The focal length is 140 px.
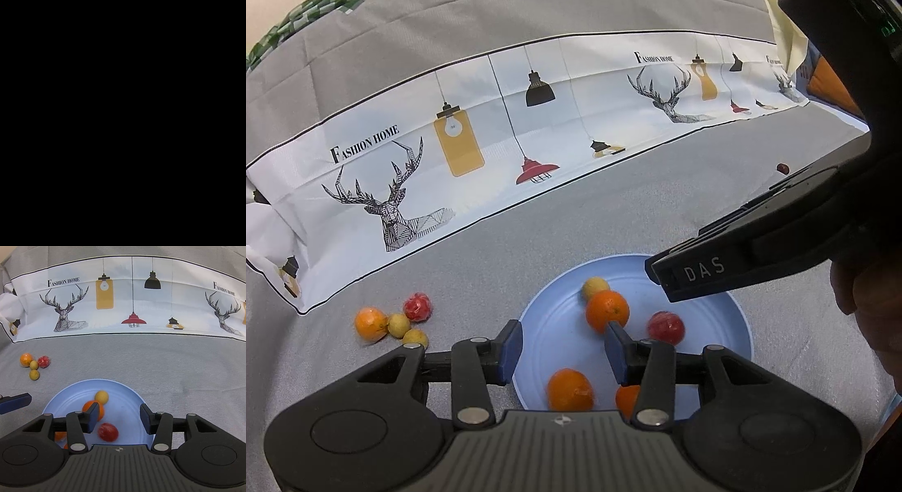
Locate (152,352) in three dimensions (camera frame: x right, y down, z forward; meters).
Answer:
(0.074, -0.043, 0.355)

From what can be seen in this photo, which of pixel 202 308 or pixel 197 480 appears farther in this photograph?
pixel 202 308

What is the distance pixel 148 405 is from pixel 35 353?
35.3 centimetres

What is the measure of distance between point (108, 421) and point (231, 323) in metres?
0.601

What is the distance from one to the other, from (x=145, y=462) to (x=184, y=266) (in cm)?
54.7

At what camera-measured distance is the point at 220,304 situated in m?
0.415

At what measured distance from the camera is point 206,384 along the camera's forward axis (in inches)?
11.04

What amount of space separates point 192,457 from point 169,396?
0.757 feet

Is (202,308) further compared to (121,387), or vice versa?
(202,308)

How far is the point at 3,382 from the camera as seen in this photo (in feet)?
0.966

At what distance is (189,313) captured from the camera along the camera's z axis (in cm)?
45.6

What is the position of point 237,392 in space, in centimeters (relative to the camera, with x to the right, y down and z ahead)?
(28.0, 5.5, 25.7)

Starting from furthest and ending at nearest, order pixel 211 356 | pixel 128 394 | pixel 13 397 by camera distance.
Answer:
pixel 211 356 > pixel 128 394 > pixel 13 397

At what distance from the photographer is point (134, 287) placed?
16.96 inches

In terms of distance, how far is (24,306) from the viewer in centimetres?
42.7

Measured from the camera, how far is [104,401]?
9.80 inches

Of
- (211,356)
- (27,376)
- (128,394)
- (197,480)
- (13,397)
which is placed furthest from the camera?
(211,356)

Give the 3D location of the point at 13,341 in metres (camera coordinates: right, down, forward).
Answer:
(-0.417, -0.110, 0.417)

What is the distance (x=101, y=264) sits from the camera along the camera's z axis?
388 mm

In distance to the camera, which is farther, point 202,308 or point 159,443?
point 202,308

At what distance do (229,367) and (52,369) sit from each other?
1.545 feet

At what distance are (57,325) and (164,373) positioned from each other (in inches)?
15.87

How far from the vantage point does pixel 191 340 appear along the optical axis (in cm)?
38.6
